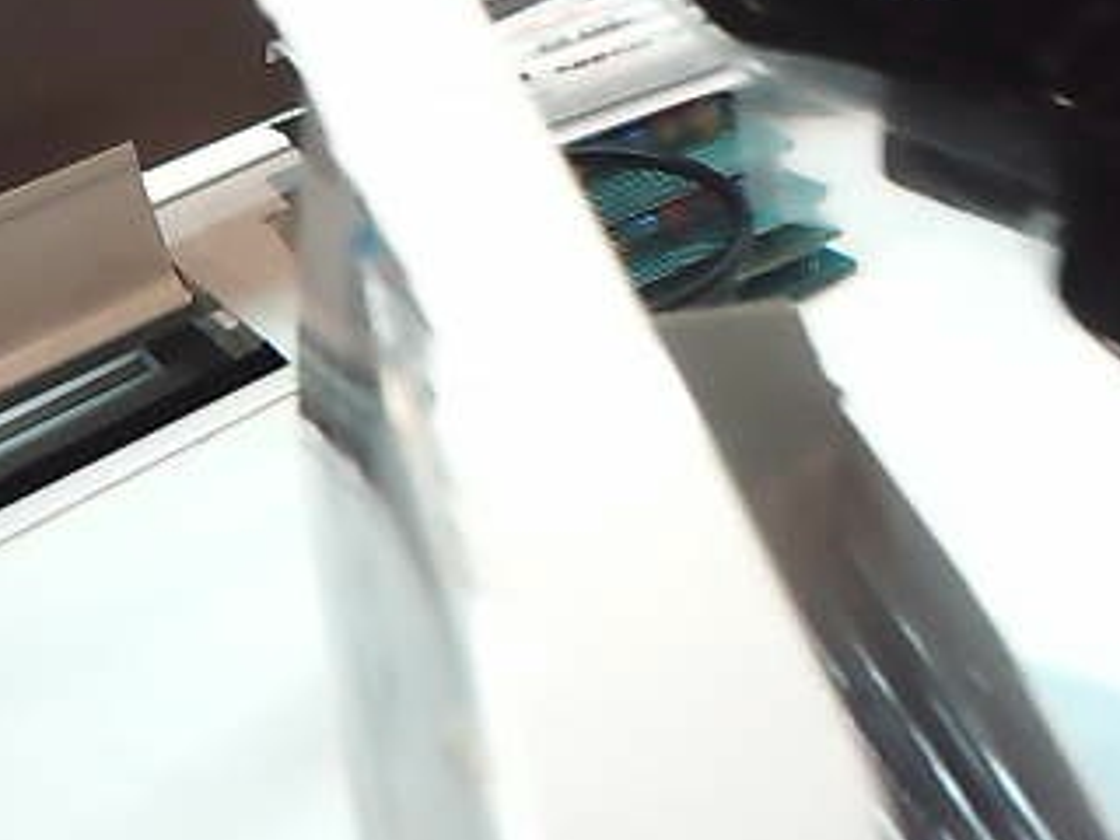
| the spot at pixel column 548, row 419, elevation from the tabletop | 24.9 cm. |
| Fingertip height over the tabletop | 24.0 cm. |
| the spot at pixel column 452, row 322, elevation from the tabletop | 25.1 cm. |
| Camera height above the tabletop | 31.8 cm. |
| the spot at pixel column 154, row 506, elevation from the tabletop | 0.0 cm. |
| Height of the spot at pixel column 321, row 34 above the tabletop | 25.5 cm. |
